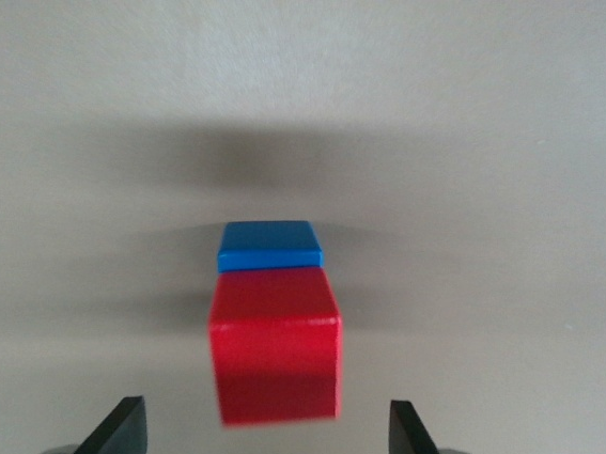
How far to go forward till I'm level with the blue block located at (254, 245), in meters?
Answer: That'd be 0.042 m.
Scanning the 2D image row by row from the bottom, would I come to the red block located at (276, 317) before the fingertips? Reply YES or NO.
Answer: NO.
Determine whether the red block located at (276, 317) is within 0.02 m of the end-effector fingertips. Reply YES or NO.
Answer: NO
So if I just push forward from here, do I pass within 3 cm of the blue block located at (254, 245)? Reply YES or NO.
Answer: NO
